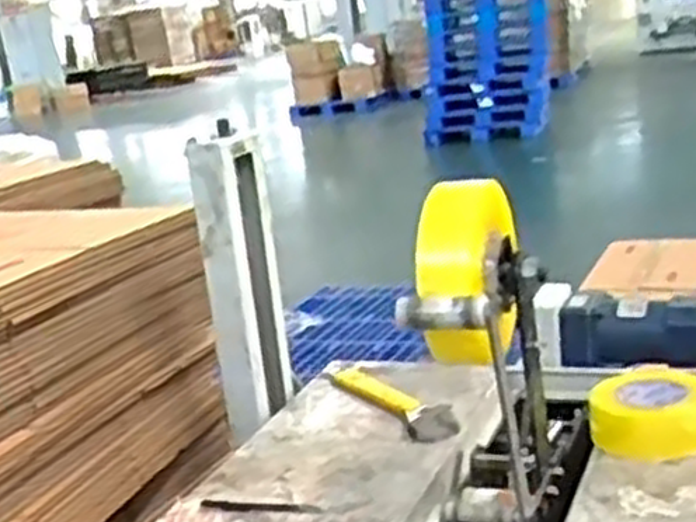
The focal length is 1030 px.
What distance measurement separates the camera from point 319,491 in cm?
111.1

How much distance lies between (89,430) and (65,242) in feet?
0.78

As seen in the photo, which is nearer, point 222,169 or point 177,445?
point 222,169

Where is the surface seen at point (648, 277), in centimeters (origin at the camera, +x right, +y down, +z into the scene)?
(74.8, 4.0, 253.7)

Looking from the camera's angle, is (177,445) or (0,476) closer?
(0,476)

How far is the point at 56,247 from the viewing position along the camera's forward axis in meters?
1.30

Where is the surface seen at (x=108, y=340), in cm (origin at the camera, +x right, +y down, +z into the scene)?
(-30.0, 10.2, 131.9)

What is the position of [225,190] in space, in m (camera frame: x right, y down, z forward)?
(-0.149, -0.084, 1.293)

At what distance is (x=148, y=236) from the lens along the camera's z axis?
1.39 meters

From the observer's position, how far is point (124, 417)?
4.350 ft

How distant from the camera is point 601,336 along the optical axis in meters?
1.38

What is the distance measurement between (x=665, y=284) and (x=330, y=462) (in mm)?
1524

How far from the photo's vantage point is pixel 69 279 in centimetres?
126.8

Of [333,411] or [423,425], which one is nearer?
[423,425]

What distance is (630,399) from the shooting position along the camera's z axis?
116.8cm

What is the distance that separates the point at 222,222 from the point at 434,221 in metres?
0.42

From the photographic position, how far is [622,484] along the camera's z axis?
104.5 centimetres

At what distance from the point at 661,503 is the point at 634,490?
3.7 cm

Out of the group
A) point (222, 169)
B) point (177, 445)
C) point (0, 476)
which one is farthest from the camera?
point (177, 445)

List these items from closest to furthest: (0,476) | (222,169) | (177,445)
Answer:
1. (0,476)
2. (222,169)
3. (177,445)

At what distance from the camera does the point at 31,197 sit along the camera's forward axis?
2113 millimetres

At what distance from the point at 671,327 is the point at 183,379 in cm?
67.0

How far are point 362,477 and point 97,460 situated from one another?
0.35m
